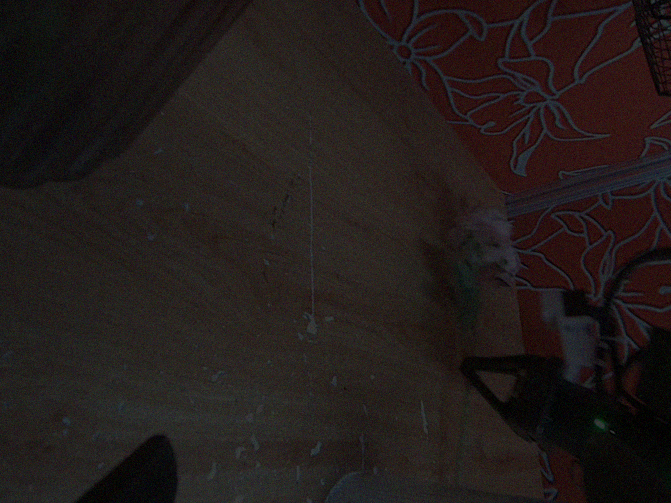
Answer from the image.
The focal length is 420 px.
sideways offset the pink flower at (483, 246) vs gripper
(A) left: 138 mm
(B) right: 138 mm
(B) right: 138 mm
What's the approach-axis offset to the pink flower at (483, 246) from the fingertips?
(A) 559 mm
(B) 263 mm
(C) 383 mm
(C) 383 mm
